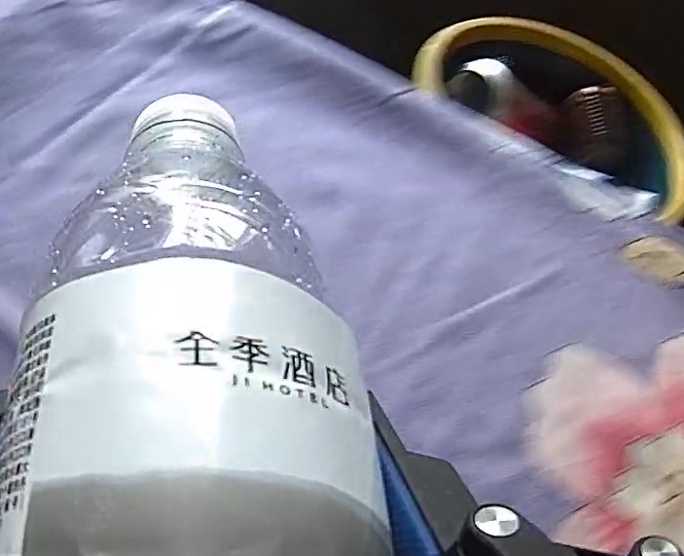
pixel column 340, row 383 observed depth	9.7 cm
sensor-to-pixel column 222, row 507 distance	7.1 cm
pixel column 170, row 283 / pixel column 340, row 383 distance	3.2 cm
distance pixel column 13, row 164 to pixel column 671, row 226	35.1 cm
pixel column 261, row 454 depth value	7.8 cm
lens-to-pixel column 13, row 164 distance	25.7 cm
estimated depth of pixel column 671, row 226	30.0 cm
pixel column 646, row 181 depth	45.0 cm
